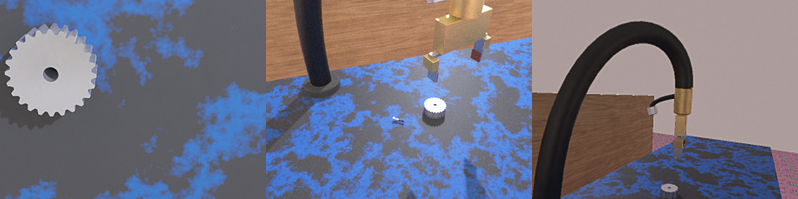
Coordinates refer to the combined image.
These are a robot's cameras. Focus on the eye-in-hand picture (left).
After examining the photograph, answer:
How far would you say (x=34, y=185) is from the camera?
0.811 feet

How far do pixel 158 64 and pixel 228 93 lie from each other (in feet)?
0.153

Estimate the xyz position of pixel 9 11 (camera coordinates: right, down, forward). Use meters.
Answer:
(-0.069, -0.049, 0.207)

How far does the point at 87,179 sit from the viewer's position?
0.248 meters

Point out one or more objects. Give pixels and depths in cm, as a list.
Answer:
- gear (47,81): 20.2 cm

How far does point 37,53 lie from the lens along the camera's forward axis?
7.74 inches

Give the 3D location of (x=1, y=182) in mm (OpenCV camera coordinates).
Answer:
(-85, 54, 245)

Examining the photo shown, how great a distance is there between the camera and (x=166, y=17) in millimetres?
214

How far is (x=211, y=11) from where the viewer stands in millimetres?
214

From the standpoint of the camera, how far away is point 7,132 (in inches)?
9.17

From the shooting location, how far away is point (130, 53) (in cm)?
22.0

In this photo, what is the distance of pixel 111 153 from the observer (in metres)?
0.242
